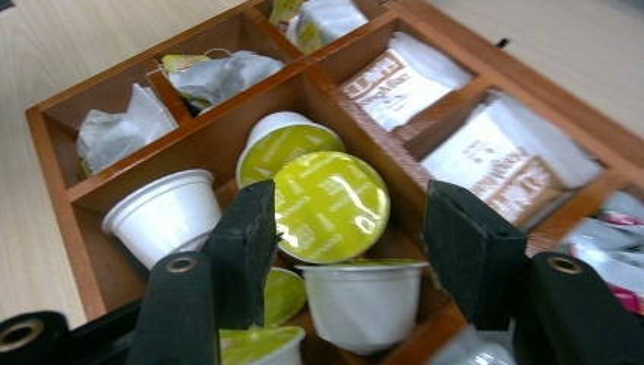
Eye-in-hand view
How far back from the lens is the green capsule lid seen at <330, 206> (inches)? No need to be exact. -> 5 in
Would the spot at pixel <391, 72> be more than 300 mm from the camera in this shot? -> nope
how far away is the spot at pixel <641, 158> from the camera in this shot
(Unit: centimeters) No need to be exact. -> 13 cm
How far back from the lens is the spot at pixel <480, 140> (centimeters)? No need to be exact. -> 15 cm
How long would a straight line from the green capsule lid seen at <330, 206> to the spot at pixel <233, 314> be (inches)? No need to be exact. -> 3 in
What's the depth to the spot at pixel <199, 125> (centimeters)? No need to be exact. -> 15 cm
